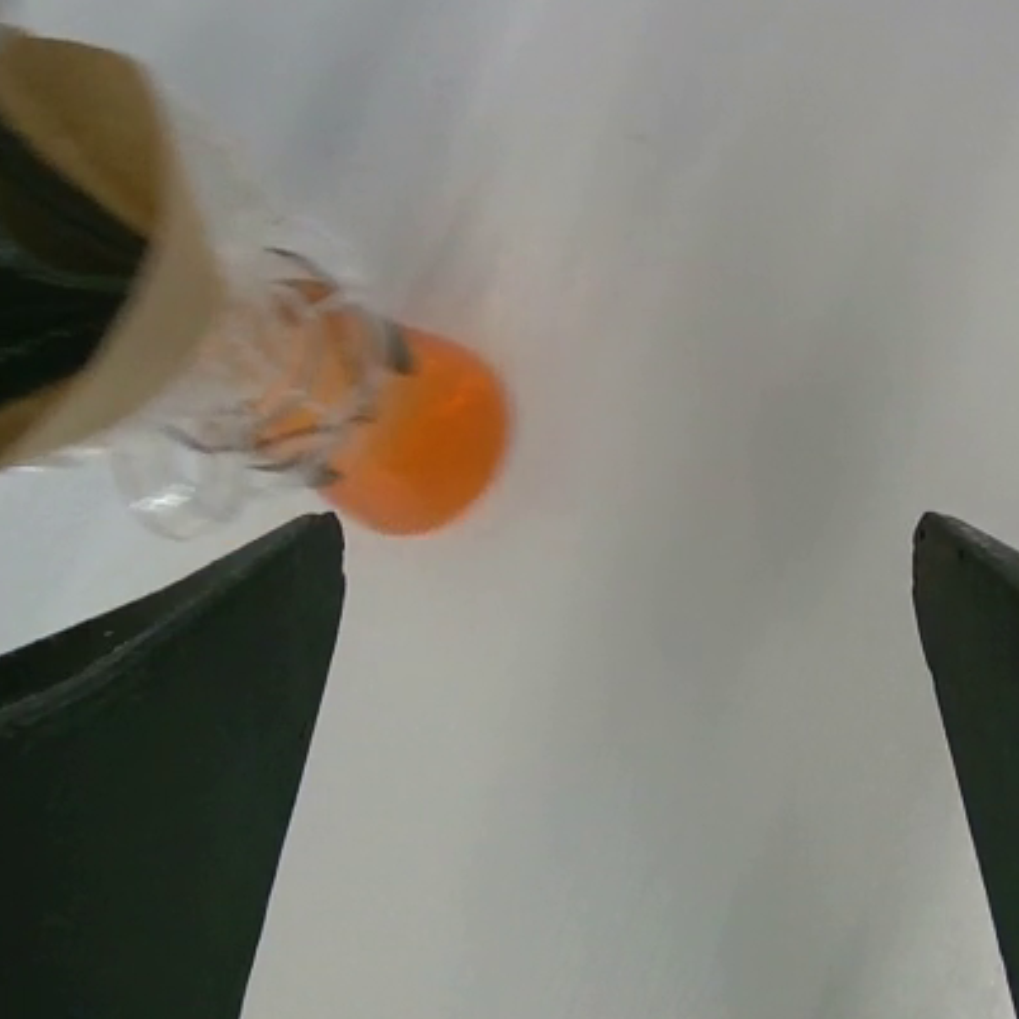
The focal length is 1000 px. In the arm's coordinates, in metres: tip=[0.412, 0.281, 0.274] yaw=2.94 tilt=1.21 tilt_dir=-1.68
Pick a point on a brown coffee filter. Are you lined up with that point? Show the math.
Brown coffee filter: at (77, 100)
Going straight down, the gripper lands at: (795, 660)
Gap right in the image: about -0.139 m
Gap up in the image: about 0.116 m
Image right, in the arm's axes = (cos(yaw), sin(yaw)) = (cos(2.94), sin(2.94)) = (-0.980, 0.200)
Image up, in the arm's axes = (-sin(yaw), cos(yaw)) = (-0.200, -0.980)
Move = gap right * image right + gap up * image up = -0.139 * (-0.980, 0.200) + 0.116 * (-0.200, -0.980) = (0.113, -0.141) m
New position = tip + move = (0.412, 0.281) + (0.113, -0.141) = (0.525, 0.140) m
Distance to move = sqrt(0.113^2 + (-0.141)^2) = 0.181 m
Lined up (within 0.02 m)? 0.181 >= 0.02, so no
